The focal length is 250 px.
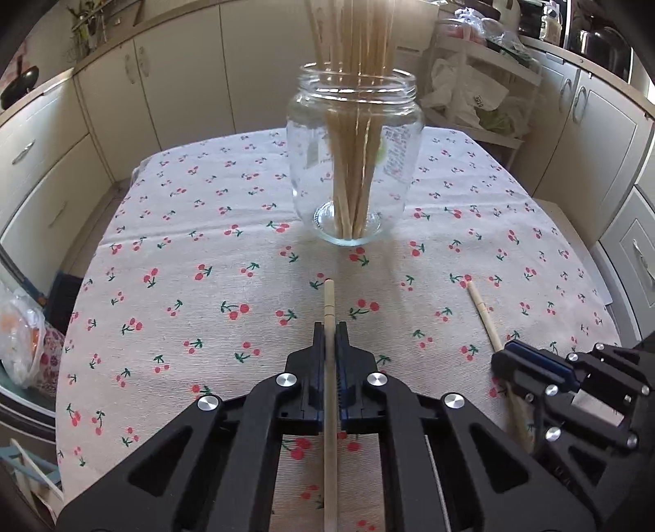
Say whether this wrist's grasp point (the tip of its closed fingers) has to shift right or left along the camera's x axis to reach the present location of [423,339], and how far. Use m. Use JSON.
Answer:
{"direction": "right", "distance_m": 0.059}

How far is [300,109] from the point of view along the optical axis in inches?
4.59

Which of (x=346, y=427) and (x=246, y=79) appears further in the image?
(x=246, y=79)

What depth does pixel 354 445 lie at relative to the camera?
4.02 inches

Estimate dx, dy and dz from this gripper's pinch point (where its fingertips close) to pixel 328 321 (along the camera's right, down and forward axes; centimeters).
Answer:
(0.2, -0.4, 0.8)

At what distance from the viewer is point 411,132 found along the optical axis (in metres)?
0.123

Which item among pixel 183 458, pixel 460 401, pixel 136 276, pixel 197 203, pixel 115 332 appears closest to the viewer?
pixel 183 458

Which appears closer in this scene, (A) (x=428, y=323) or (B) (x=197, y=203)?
(A) (x=428, y=323)

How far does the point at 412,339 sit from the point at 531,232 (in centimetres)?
19.4

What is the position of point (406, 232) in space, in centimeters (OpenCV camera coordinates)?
(6.5, -2.7, 19.5)

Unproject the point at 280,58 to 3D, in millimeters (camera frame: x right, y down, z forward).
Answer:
(-156, -716, 640)

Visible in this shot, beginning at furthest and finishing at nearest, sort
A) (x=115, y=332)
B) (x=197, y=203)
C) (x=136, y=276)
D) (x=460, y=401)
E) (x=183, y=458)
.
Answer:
(x=197, y=203) > (x=136, y=276) > (x=115, y=332) > (x=460, y=401) > (x=183, y=458)

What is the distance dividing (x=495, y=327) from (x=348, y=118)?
160 millimetres

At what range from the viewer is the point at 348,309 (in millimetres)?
153

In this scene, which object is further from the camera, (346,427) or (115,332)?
(115,332)

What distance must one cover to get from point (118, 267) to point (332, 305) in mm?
186

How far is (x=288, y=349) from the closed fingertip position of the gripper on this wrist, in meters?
0.025

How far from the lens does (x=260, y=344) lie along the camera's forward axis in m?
0.137

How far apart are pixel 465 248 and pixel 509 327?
75mm

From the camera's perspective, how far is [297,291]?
0.161 metres

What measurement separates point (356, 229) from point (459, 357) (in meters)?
0.110

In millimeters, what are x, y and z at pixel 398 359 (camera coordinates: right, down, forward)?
(41, 53, 132)

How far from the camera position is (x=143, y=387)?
0.110 meters

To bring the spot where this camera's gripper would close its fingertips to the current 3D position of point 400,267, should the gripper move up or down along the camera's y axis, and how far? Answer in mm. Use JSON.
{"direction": "up", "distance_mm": 34}

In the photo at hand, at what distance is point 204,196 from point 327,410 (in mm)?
217

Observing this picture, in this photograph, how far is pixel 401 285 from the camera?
0.540 ft

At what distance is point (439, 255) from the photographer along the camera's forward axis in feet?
0.594
